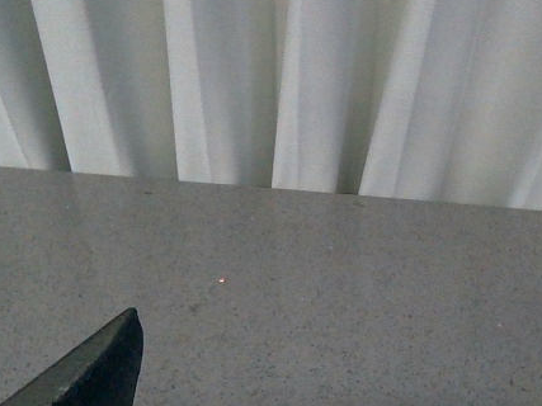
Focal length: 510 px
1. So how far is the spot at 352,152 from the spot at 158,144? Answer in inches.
10.7 inches
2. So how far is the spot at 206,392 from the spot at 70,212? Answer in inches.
13.6 inches
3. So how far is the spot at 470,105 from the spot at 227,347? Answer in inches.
15.9 inches
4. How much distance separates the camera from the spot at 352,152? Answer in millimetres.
684 millimetres
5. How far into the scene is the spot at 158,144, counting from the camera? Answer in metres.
0.727 metres
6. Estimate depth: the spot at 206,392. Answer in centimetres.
40.2 centimetres
